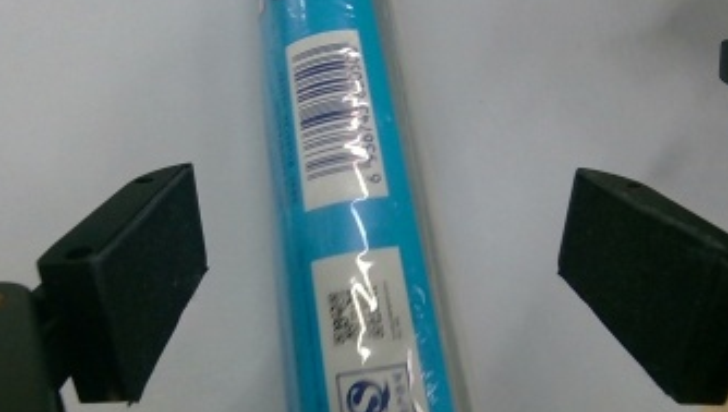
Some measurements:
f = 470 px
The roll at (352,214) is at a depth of 14 centimeters.
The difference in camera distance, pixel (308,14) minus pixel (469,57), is -7 centimeters.
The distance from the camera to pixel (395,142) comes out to 15 centimeters.
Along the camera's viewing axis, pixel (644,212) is 8 centimeters out.
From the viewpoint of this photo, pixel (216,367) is 17 centimeters away.
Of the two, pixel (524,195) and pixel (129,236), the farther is pixel (524,195).
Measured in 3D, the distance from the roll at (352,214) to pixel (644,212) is 8 centimeters.
